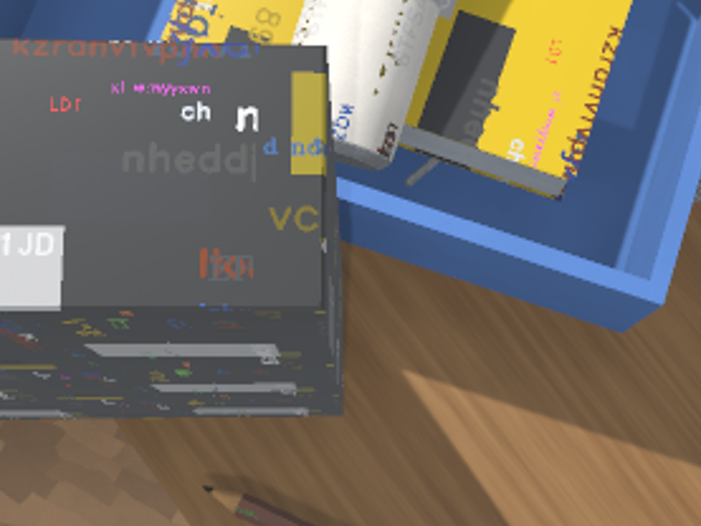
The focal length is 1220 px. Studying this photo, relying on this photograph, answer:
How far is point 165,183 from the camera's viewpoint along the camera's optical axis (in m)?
0.252

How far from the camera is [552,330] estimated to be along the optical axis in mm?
532

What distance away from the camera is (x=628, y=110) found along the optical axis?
0.548 m

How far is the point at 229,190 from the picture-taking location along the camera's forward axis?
0.252 meters

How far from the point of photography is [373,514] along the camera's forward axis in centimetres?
51.7

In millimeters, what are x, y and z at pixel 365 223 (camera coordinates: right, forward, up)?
(6, 493, 16)

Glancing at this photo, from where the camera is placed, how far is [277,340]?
29.0 cm

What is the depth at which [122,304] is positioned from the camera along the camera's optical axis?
0.812 feet

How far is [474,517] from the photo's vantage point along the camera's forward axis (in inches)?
20.31

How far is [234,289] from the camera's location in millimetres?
248
